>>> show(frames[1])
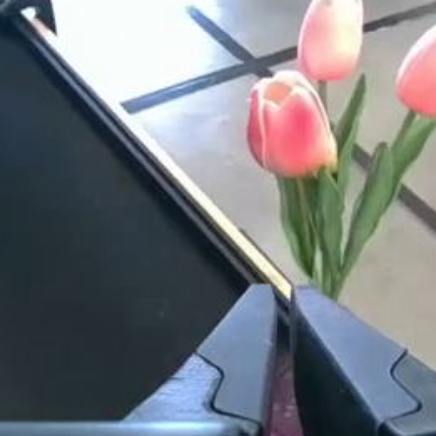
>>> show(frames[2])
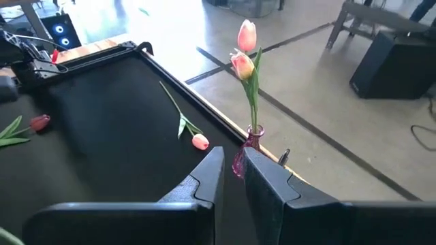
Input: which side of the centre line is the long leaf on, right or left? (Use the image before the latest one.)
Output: right
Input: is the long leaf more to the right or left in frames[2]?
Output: left
